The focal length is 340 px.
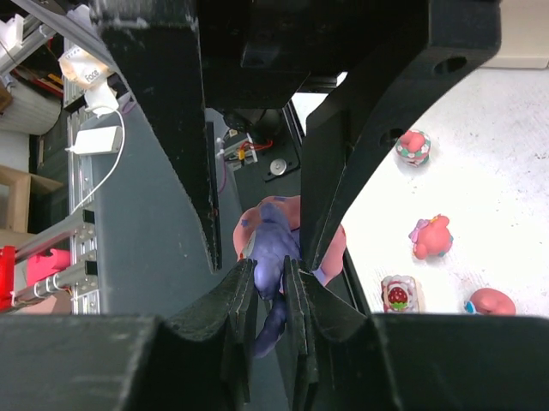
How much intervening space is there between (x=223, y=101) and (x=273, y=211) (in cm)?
6.0

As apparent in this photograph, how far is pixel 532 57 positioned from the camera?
1.348ft

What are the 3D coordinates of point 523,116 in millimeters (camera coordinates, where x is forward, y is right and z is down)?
(424, 319, -113)

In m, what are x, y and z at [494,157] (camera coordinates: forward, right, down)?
(0.429, 0.285, -0.061)

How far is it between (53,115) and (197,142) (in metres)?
3.16

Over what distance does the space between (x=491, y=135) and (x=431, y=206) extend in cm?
11.9

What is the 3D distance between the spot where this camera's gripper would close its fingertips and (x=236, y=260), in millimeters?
425

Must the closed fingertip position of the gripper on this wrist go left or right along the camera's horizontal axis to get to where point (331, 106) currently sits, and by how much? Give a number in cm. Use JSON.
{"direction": "right", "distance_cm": 2.5}

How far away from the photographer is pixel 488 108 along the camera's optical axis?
1.457ft

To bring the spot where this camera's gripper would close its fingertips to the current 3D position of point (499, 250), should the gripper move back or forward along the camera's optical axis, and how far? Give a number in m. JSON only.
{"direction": "forward", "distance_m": 0.254}

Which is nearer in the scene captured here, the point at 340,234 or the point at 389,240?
the point at 340,234

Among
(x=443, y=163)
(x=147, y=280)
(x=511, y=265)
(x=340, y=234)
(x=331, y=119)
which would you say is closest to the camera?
(x=331, y=119)

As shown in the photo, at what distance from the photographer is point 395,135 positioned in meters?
0.12

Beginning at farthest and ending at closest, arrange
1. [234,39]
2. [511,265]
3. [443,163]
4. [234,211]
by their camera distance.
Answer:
1. [234,211]
2. [443,163]
3. [511,265]
4. [234,39]

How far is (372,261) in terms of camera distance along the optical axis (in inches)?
18.43

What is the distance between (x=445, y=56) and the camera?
0.08m

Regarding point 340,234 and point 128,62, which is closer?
point 128,62

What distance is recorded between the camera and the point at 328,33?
0.10 meters

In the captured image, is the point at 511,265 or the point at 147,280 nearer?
the point at 511,265

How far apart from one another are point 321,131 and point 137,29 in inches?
3.23

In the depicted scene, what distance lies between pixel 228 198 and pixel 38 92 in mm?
2737

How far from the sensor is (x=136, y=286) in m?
0.66

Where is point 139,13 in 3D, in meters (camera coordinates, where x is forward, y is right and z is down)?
(0.069, -0.028, -0.040)

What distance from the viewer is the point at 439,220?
1.296 feet

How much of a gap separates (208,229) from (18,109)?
3.03 metres

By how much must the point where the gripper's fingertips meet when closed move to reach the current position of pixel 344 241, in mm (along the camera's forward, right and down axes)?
(46, 44, 3)

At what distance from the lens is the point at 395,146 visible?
490mm
